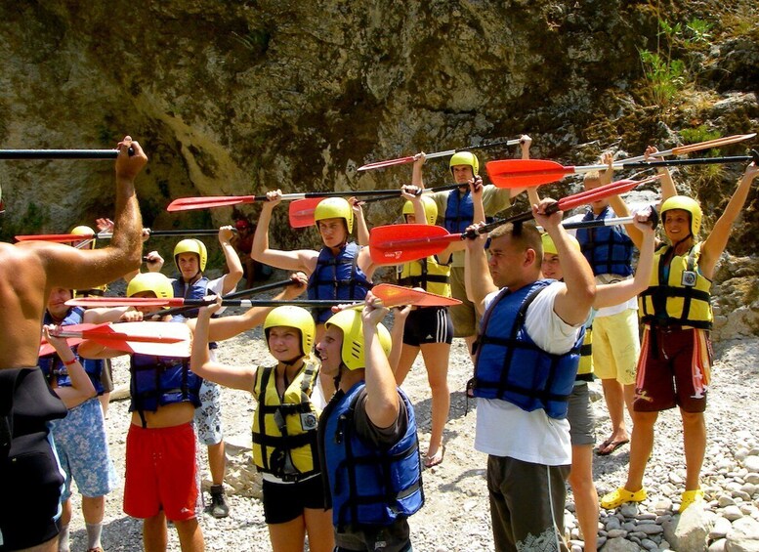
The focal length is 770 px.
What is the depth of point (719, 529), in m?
4.254
